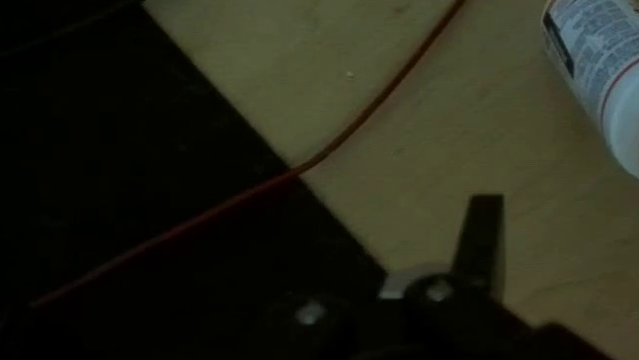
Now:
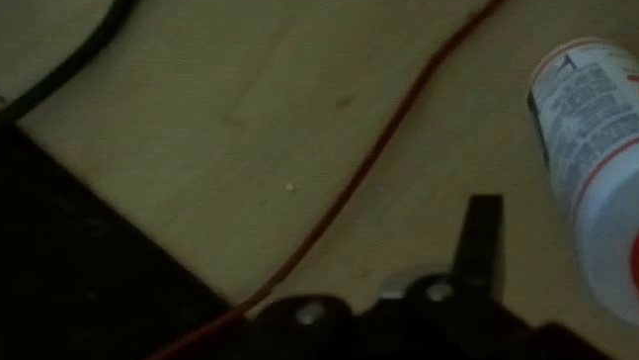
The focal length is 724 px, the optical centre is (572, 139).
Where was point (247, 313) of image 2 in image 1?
[302, 174]
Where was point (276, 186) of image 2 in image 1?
[338, 73]
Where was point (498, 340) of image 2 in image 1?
on the gripper
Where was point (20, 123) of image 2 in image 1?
[145, 3]
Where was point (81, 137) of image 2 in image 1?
[191, 19]
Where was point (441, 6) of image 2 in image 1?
out of view
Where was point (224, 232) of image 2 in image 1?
[293, 107]
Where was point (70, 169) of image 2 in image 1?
[179, 44]
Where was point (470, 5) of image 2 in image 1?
out of view
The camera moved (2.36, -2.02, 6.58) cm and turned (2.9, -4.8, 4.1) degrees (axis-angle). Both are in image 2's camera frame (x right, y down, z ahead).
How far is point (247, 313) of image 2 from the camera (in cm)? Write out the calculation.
Same point in image 1: (302, 174)
Lens distortion: small
Without the rotation = (302, 174) rotated by (-2.9, 4.8, -4.1) degrees = (372, 226)
Shift in x = 372 − 247 = 125 px
Pixels from centre = 372 − 572 = -200 px
Depth = (focal length × move right − pixels from centre × move ahead) / shift = (724 × 2.36 − (-200) × 6.58) / 125 = (1708.64 − (-1316)) / 125 = 3024.64 / 125 = 24.2 cm
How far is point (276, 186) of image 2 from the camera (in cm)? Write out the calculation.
Same point in image 1: (338, 73)
Lens distortion: small
Without the rotation = (338, 73) rotated by (-2.9, 4.8, -4.1) degrees = (401, 125)
Shift in x = 401 − 276 = 125 px
Pixels from centre = 401 − 572 = -171 px
Depth = (focal length × move right − pixels from centre × move ahead) / shift = (724 × 2.36 − (-171) × 6.58) / 125 = (1708.64 − (-1125.18)) / 125 = 2833.82 / 125 = 22.7 cm
